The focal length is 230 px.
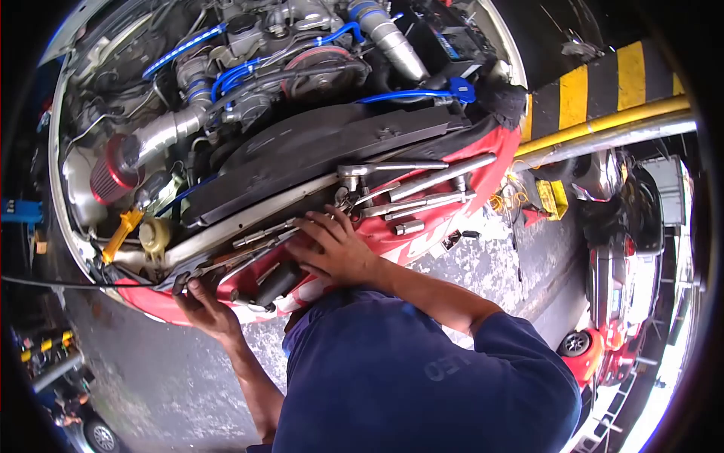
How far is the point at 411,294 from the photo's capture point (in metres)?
0.401

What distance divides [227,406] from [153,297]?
71.13 inches

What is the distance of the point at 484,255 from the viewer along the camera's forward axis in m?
2.070

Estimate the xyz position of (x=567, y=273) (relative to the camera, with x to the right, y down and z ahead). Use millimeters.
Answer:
(3813, 754, 2794)

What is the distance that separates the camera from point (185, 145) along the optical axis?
1.732 ft

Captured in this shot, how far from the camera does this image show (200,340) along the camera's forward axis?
1.476 metres

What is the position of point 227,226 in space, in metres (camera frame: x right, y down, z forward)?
(-0.239, -0.008, 0.394)

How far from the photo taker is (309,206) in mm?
420

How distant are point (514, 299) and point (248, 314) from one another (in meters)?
2.890

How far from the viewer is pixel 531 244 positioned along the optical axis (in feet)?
7.555

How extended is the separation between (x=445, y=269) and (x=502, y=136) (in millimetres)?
1649

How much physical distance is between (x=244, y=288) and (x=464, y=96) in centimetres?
63.7

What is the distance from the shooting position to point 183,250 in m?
0.378

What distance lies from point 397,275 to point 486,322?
179mm

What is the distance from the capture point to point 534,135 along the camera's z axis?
4.536 feet

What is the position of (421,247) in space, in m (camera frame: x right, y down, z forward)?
(0.185, 0.046, 0.625)

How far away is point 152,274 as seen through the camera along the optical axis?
0.349 metres
